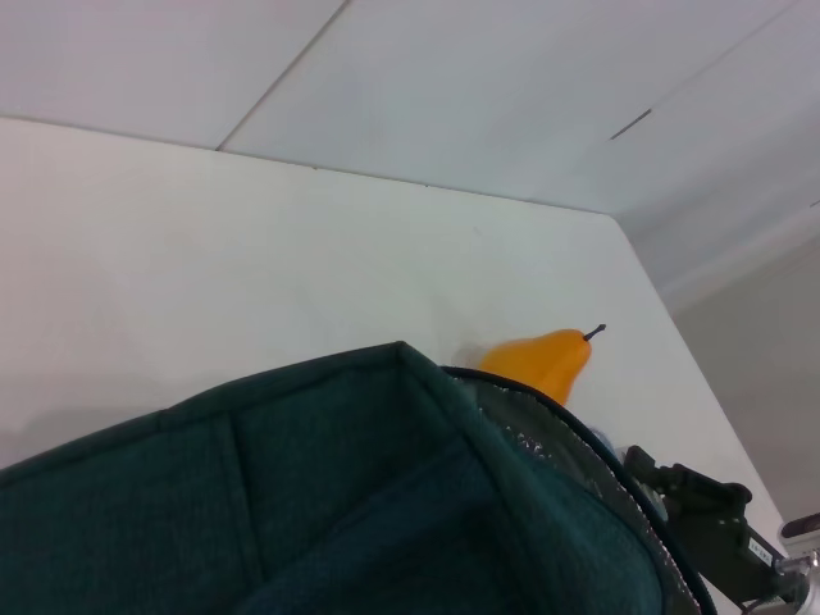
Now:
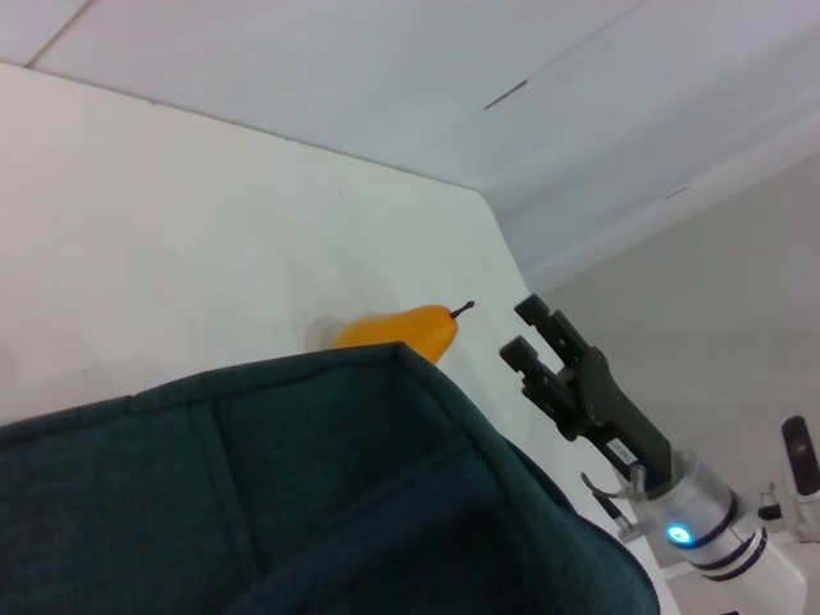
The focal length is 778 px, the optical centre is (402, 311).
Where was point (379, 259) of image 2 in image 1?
[515, 288]
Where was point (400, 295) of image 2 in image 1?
[536, 320]
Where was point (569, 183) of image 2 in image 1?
[704, 201]
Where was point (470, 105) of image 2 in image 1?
[596, 139]
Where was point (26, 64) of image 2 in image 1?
[216, 147]
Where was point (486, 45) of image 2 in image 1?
[607, 86]
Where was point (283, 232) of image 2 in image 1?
[427, 269]
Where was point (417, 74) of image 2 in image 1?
[543, 118]
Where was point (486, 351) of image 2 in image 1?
[623, 371]
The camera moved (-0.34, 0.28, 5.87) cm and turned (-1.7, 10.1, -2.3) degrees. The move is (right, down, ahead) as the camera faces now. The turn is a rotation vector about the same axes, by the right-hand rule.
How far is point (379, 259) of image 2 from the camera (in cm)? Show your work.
Same point in image 1: (515, 288)
Lens distortion: small
Corrected for the turn = (515, 288) rotated by (1.7, -10.1, 2.3) degrees = (378, 267)
Parallax in y = 267 - 259 = 8 px, too small to triangulate
Depth ≈ 64.8 cm
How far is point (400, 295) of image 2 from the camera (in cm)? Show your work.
Same point in image 1: (536, 320)
Lens distortion: small
Corrected for the turn = (536, 320) rotated by (1.7, -10.1, 2.3) degrees = (398, 299)
Parallax in y = 299 - 295 = 4 px, too small to triangulate
Depth ≈ 65.0 cm
